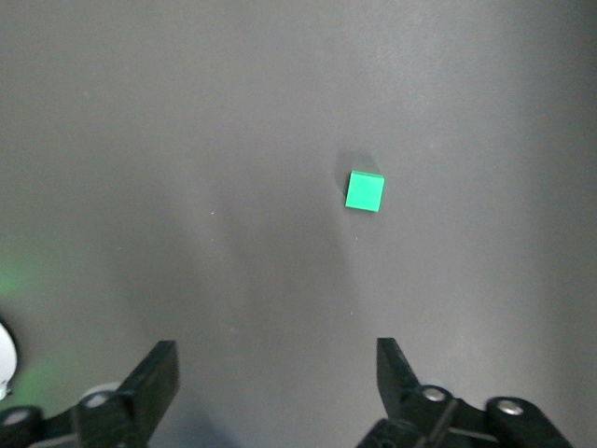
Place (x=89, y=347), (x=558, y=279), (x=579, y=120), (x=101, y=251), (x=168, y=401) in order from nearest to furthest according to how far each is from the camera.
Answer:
(x=168, y=401)
(x=579, y=120)
(x=558, y=279)
(x=101, y=251)
(x=89, y=347)

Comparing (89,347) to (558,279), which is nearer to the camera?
(558,279)

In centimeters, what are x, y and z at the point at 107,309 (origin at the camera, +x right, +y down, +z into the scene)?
(-27.1, 11.4, 50.2)

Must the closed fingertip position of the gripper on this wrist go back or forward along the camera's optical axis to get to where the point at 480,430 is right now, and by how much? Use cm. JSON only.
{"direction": "back", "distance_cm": 6.6}

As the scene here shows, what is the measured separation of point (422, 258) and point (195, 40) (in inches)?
13.89

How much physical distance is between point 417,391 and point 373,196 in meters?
0.285

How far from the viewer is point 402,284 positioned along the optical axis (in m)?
0.428

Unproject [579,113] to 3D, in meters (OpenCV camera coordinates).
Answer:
(0.278, -0.114, 0.358)

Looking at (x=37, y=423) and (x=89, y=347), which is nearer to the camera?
(x=37, y=423)

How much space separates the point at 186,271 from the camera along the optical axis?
18.44 inches

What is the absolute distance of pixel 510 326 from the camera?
16.60 inches

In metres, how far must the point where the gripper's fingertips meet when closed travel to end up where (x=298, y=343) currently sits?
0.318

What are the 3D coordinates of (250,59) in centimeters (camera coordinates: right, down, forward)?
(-5.6, -18.4, 39.2)

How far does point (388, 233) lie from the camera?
0.417 meters

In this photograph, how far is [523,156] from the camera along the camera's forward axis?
1.230 ft

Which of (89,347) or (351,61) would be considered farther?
(89,347)

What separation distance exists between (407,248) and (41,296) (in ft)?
1.674

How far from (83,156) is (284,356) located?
1.188 ft

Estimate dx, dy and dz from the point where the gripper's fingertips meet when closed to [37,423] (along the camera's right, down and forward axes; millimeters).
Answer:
(-62, -8, -65)

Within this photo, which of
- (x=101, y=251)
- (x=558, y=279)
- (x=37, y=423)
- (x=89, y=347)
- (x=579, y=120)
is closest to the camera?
(x=37, y=423)

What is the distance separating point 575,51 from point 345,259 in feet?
1.011

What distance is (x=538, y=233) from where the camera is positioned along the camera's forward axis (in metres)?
0.392

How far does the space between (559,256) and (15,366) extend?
29.84 inches

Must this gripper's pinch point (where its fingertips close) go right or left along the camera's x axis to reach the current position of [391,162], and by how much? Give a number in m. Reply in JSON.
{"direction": "right", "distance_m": 0.109}

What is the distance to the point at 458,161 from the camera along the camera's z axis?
38.6 centimetres

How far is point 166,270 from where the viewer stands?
47.2 centimetres

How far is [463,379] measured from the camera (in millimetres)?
447
